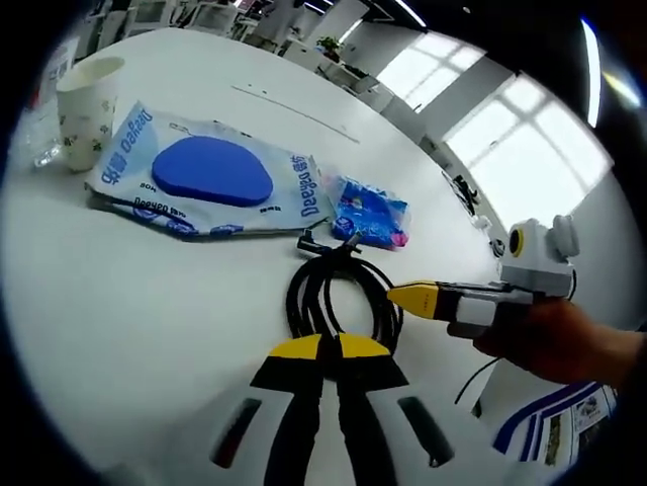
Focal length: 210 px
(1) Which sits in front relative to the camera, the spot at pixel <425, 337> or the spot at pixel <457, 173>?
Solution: spot at pixel <425, 337>
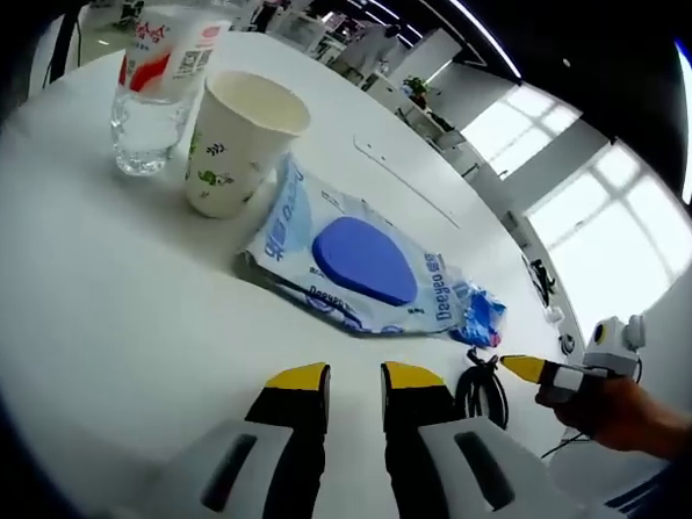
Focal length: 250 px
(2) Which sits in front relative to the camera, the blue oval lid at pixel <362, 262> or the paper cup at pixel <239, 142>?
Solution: paper cup
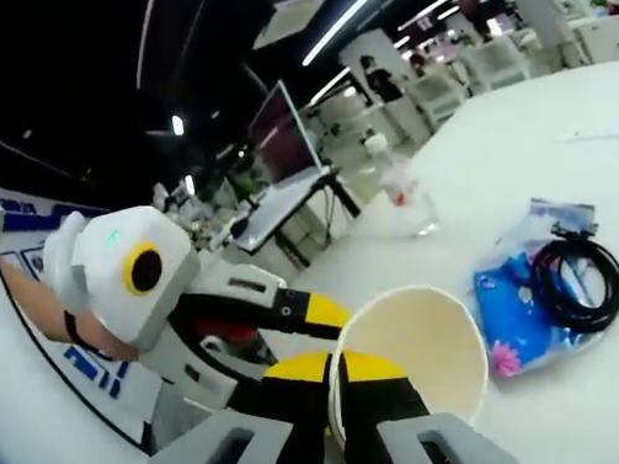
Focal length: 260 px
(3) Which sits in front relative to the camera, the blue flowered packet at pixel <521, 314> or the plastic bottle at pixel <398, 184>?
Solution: blue flowered packet
